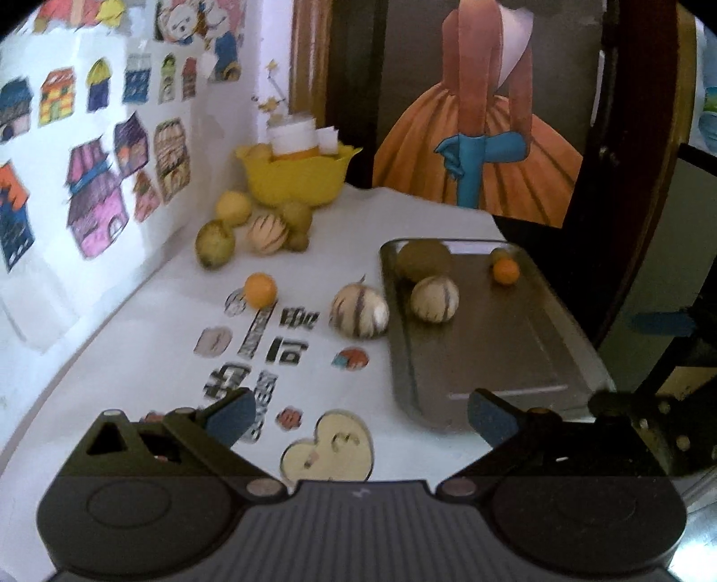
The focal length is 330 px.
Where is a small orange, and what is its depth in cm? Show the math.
Pixel: (260, 288)
Opposite edges: (260, 272), (260, 309)
Size in pixels = 309 - 272 = 37 px
Physical size ≈ 3.5 cm
Distance from the camera = focal length * physical size / size in pixels = 330 * 3.5 / 37 = 31.2 cm
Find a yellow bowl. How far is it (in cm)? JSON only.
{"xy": [314, 180], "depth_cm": 48.9}
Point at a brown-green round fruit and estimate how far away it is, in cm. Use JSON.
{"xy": [215, 241], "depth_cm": 35.9}
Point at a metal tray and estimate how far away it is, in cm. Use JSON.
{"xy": [514, 342], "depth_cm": 30.4}
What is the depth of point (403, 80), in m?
0.68
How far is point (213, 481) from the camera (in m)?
0.06
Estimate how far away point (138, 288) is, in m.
0.33
